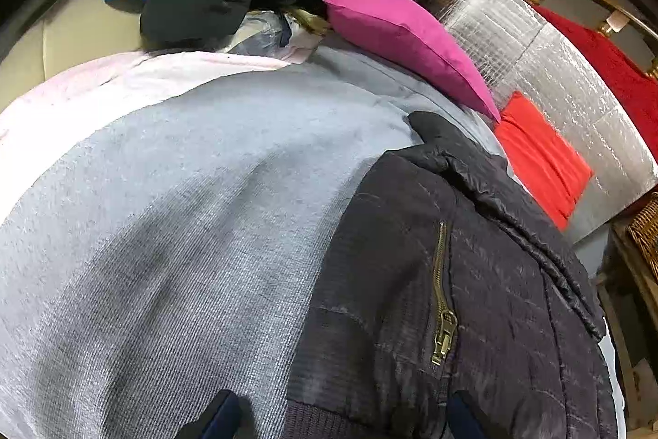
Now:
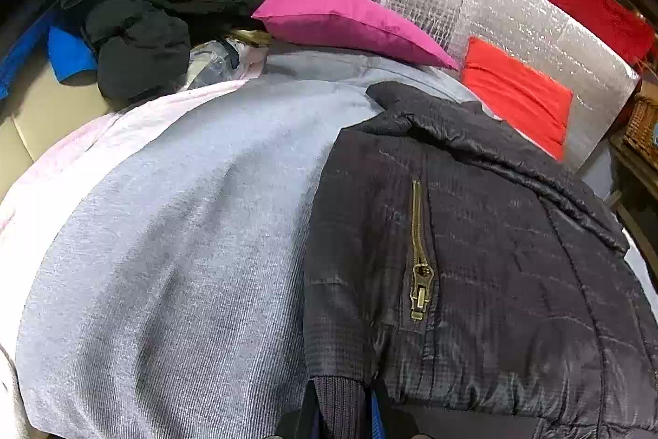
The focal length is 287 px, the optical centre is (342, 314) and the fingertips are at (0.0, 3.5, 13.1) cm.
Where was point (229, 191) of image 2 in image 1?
[251, 191]
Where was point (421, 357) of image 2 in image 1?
[436, 402]
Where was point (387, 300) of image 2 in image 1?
[412, 338]
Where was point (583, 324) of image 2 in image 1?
[558, 401]
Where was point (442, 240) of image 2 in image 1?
[458, 292]
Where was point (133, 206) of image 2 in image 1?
[133, 173]
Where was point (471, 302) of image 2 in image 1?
[481, 358]
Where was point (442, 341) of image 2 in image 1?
[455, 391]
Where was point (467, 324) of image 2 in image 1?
[474, 379]
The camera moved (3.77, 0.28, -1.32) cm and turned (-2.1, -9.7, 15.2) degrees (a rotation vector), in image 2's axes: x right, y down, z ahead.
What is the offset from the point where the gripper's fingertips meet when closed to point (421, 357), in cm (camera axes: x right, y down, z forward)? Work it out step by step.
Match in image 1: (436, 402)
Lens distortion: small
With the camera's turn undone = (436, 402) rotated by (2.1, 9.7, -15.2) degrees = (512, 361)
Shift in x = 512 - 421 = 91 px
Pixels from centre = 512 - 342 = 170 px
Depth = (focal length * move right - pixels from centre * move ahead) / shift = (287 * 3.77 - 170 * (-1.32)) / 91 = (1081.99 - (-224.4)) / 91 = 1306.39 / 91 = 14.4 cm
Right of the camera ≈ 4.1 cm
Down from the camera ≈ 2.2 cm
From the fingertips = (right, down, depth) - fingertips = (4.1, 2.2, 14.4) - (0.0, 3.5, 13.1) = (4.1, -1.3, 1.3) cm
Would the fingertips close on that exact spot? maybe
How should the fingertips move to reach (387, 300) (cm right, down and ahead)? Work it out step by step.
Match in image 1: (412, 338)
Lens distortion: small
With the camera's turn undone = (412, 338) rotated by (2.1, 9.7, -15.2) degrees = (468, 302)
Shift in x = 468 - 387 = 81 px
Pixels from centre = 468 - 342 = 126 px
Depth = (focal length * move right - pixels from centre * move ahead) / shift = (287 * 3.77 - 126 * (-1.32)) / 81 = (1081.99 - (-166.32)) / 81 = 1248.31 / 81 = 15.4 cm
Right of the camera = (x - centre x) * depth / focal length = (387 - 342) * 15.4 / 287 = 2.4 cm
Down from the camera = (y - centre y) * depth / focal length = (300 - 314) * 15.4 / 287 = -0.8 cm
From the fingertips = (right, down, depth) - fingertips = (2.4, -0.8, 15.4) - (0.0, 3.5, 13.1) = (2.4, -4.3, 2.3) cm
Would the fingertips close on that exact spot? no
